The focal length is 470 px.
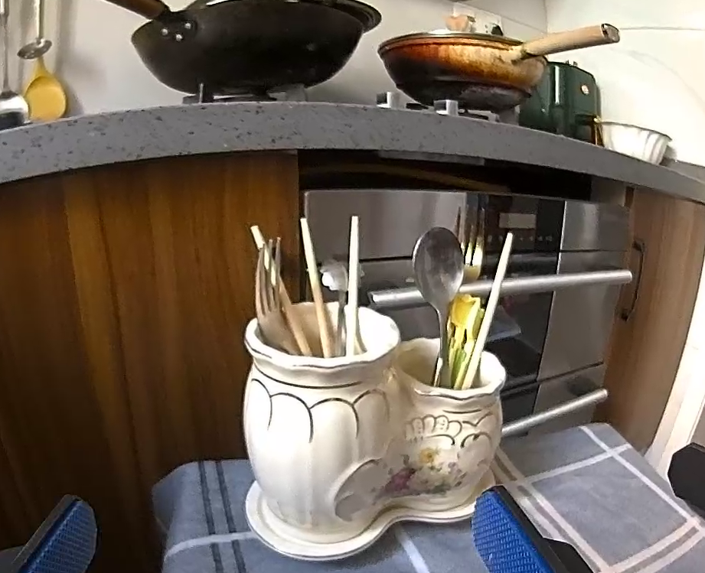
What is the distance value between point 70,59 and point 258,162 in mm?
648

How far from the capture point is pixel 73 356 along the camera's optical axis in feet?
1.239

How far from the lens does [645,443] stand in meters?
1.042

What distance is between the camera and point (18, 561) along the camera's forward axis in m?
0.062

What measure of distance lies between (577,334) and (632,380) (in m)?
0.307

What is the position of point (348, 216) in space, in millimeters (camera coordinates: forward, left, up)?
(474, 3, 71)

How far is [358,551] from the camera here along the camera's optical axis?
259mm

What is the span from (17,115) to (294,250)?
46.6 centimetres

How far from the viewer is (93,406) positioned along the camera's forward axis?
1.302ft

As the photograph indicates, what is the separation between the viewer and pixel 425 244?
0.303m

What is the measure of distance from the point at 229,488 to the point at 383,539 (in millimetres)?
128

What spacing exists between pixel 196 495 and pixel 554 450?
0.323 metres

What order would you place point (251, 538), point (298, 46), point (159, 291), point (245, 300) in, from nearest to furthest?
point (251, 538)
point (159, 291)
point (245, 300)
point (298, 46)

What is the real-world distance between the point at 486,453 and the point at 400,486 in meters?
0.060

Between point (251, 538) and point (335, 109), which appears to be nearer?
point (251, 538)

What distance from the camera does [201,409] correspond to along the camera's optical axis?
17.84 inches

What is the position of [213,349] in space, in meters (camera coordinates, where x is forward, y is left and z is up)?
(0.443, 0.135, -0.060)

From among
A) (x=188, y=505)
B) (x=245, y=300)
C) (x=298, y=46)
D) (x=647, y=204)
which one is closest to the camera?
(x=188, y=505)

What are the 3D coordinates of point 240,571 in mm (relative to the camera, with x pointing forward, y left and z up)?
(255, 68, -181)

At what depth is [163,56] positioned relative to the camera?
56.2 centimetres

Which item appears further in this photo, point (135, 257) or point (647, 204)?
point (647, 204)

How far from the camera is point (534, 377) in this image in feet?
2.275

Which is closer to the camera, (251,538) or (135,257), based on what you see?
(251,538)
